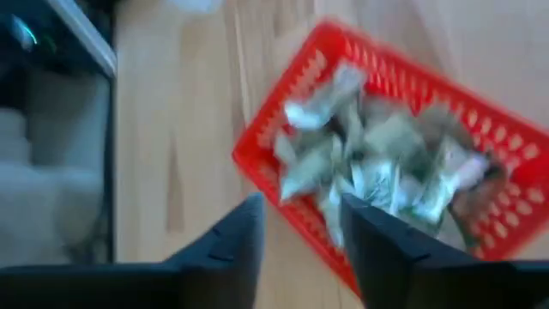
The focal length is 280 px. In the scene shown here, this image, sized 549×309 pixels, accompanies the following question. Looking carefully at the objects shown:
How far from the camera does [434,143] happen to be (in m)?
0.154

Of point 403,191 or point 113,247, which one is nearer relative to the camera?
point 403,191

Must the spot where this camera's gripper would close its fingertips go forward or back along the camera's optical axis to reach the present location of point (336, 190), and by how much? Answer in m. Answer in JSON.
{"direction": "forward", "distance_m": 0.054}

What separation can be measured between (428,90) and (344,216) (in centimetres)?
9.0

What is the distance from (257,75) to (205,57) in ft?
0.262

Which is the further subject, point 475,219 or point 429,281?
point 475,219

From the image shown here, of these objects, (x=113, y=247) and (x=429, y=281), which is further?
(x=113, y=247)

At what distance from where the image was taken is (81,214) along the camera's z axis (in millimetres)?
372

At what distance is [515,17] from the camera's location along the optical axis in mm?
168

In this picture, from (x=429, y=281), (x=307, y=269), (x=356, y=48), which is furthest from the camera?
(x=307, y=269)

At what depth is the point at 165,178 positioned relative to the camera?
31.4cm

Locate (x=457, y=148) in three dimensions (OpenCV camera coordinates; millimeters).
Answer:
(94, -4, 145)

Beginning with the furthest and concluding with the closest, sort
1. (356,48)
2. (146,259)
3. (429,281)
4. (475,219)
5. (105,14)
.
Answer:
(105,14), (146,259), (356,48), (475,219), (429,281)

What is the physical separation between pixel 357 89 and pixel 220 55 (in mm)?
170

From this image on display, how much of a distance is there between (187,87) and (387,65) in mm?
230

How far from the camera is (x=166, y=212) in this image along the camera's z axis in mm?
306

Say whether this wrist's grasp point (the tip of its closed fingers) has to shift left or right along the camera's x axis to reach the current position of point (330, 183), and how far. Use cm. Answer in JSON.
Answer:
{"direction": "right", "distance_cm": 2.1}

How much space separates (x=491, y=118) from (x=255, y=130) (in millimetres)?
136

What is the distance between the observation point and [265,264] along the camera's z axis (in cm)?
23.5

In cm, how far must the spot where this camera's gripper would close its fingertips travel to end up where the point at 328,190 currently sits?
6.0

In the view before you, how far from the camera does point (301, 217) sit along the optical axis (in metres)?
0.169

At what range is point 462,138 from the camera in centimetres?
14.2

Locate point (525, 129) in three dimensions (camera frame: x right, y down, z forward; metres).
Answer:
(0.103, -0.011, 0.115)

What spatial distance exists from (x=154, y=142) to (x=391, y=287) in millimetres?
322

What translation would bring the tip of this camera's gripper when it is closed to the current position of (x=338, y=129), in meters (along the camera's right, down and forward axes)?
(0.028, -0.036, 0.073)

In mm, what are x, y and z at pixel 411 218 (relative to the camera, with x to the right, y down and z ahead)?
(69, 33, 144)

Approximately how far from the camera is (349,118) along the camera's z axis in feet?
0.584
